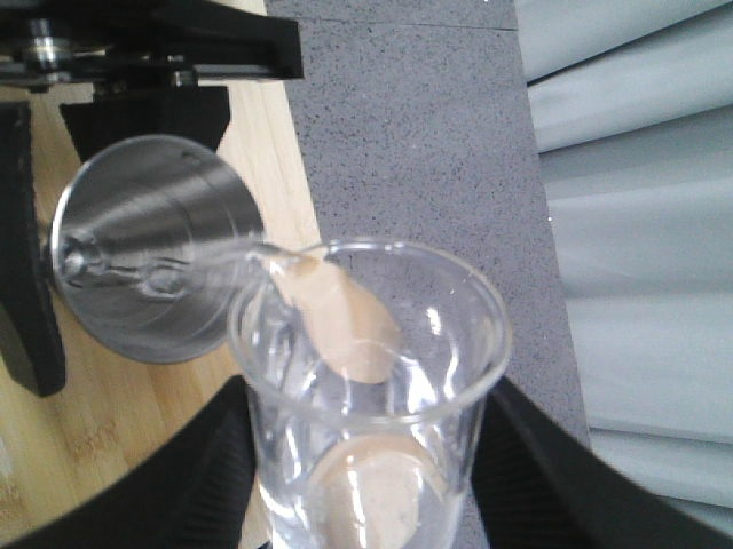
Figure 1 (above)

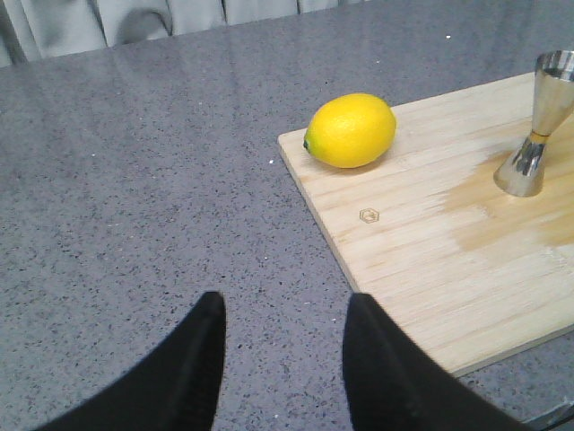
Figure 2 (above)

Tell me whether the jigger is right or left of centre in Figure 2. right
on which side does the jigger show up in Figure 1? left
